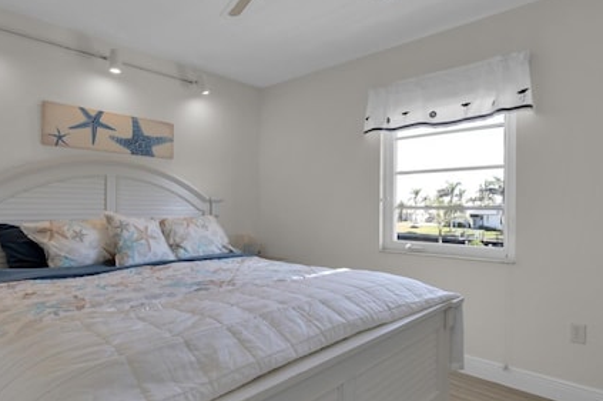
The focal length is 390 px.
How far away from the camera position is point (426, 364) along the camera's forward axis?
198 centimetres

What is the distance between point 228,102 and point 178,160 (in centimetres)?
86

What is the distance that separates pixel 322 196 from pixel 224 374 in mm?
2705

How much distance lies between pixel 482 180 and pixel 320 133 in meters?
1.45

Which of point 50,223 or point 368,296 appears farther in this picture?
point 50,223

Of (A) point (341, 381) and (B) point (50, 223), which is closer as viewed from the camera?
(A) point (341, 381)

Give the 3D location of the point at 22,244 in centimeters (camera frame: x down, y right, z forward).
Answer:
(27, -172, 223)

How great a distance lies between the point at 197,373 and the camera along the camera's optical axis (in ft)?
3.19

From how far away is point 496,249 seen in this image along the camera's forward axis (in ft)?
9.10

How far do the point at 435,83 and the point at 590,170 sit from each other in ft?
3.63

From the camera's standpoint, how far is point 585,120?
244 centimetres

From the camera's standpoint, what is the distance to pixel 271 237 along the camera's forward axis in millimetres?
4023

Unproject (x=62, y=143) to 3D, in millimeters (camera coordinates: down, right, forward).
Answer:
(-415, -1747, 2677)

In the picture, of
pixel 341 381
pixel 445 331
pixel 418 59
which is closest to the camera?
pixel 341 381

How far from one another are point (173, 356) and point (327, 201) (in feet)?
8.93

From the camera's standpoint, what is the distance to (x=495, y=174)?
2797mm

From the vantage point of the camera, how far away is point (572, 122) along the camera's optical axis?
2.48 m

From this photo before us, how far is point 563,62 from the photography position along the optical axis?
8.21 feet

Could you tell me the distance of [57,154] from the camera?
268 cm

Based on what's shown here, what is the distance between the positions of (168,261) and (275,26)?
5.95 feet

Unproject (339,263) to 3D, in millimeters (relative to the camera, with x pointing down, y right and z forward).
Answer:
(556, 324, 3483)

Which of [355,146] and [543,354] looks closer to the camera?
[543,354]

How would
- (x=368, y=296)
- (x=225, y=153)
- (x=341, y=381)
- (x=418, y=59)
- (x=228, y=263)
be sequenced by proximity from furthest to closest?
(x=225, y=153) → (x=418, y=59) → (x=228, y=263) → (x=368, y=296) → (x=341, y=381)
